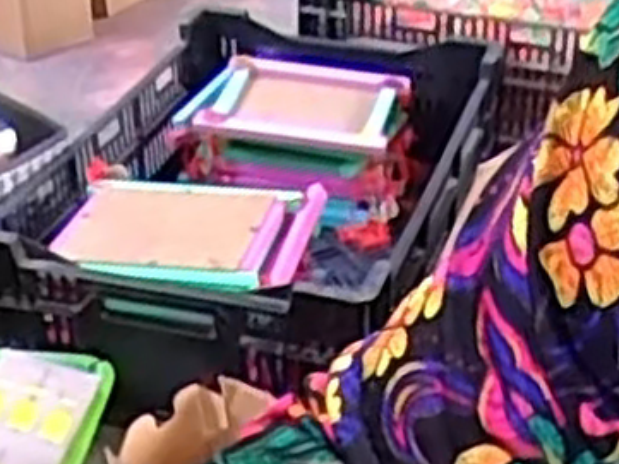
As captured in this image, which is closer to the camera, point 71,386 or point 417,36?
point 71,386

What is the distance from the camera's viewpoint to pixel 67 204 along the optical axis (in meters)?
1.343

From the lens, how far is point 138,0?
2255 mm

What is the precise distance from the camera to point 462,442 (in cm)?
30.5

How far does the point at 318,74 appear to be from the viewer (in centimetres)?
156.5

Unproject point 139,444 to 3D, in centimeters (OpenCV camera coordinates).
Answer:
(-12.3, 15.5, 92.0)

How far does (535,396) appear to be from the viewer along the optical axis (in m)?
0.289

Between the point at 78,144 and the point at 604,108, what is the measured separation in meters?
1.146

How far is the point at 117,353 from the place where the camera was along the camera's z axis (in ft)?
3.828

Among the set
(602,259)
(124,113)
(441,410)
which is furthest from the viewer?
(124,113)

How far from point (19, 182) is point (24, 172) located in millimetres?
13

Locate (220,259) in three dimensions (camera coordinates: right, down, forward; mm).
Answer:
(-86, 27, 1223)

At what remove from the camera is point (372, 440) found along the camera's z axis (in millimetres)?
334

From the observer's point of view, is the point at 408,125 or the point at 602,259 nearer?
the point at 602,259

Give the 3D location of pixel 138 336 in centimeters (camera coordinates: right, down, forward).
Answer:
(-15.6, 9.5, 115.3)

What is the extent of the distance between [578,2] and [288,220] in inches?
28.44

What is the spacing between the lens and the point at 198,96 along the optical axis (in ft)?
5.031

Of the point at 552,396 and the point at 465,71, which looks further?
the point at 465,71

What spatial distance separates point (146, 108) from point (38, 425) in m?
0.558

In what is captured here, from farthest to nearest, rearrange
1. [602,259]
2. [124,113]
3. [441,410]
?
[124,113], [441,410], [602,259]

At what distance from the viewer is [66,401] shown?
1.082 metres

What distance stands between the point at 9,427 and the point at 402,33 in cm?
78.7

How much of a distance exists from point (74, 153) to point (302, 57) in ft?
1.169
